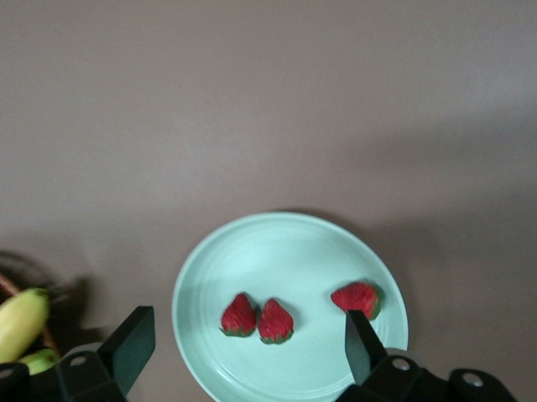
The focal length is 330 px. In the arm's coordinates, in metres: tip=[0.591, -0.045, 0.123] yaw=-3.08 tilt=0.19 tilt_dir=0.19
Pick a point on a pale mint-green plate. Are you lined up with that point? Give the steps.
Pale mint-green plate: pixel (210, 276)
Spot straight below the gripper: (285, 259)
Gap right in the picture ≈ -0.070 m
Gap up in the picture ≈ -0.019 m
Picture right, in the arm's axes = (cos(yaw), sin(yaw)) = (cos(-3.08), sin(-3.08)) = (-0.998, -0.062)
Picture up, in the arm's axes = (-sin(yaw), cos(yaw)) = (0.062, -0.998)
Move = gap right × picture right + gap up × picture up = -0.070 × (-0.998, -0.062) + (-0.019) × (0.062, -0.998) = (0.069, 0.023) m
Target = tip + move = (0.591, -0.045) + (0.069, 0.023) = (0.660, -0.022) m
Length of the move = √(0.069² + 0.023²) = 0.073 m
Lined up (within 0.02 m)? 0.073 ≥ 0.02, so no
